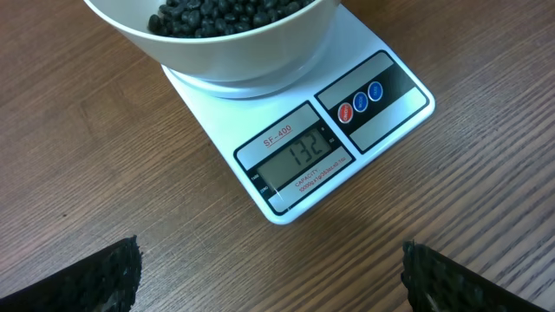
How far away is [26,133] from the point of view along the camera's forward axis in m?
0.24

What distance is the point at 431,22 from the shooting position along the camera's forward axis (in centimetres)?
24.8

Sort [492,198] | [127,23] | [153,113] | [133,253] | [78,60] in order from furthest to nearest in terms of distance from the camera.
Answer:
1. [78,60]
2. [153,113]
3. [492,198]
4. [127,23]
5. [133,253]

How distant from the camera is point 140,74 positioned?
252 mm

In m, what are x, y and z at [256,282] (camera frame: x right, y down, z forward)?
(-0.016, 0.086, 0.192)

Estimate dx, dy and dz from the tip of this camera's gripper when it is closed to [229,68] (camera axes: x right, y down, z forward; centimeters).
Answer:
(-2.7, -8.3, 6.3)

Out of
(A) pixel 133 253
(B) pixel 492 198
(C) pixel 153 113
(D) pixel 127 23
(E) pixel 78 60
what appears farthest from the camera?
(E) pixel 78 60

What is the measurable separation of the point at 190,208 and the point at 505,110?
255 millimetres

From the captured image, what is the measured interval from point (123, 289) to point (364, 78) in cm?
19.5

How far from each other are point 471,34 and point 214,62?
0.23 metres

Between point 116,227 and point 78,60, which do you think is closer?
point 116,227

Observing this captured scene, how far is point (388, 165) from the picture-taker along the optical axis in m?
0.21

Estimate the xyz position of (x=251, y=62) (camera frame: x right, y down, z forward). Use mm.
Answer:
(-15, -52, 155)

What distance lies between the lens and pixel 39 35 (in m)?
0.27

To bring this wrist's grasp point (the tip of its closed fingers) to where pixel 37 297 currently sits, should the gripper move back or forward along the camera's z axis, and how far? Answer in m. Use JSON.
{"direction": "back", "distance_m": 0.038}

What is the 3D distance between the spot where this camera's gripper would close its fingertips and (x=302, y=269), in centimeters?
10.8

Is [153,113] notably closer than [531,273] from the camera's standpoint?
No

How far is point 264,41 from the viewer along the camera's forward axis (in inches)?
5.38

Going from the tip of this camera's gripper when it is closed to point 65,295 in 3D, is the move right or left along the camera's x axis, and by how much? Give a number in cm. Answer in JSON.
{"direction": "left", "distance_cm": 4.8}

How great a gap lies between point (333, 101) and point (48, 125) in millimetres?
243

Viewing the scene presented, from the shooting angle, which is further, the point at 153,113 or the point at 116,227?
the point at 153,113

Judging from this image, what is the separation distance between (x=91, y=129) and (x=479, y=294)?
27.5cm

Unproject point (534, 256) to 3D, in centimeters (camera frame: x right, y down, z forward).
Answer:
(17.1, 6.6, 18.6)

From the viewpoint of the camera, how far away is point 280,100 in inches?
8.14

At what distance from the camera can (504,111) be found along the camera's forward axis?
0.716 feet

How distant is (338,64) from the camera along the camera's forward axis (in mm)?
213

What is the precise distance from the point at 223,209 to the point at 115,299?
0.414ft
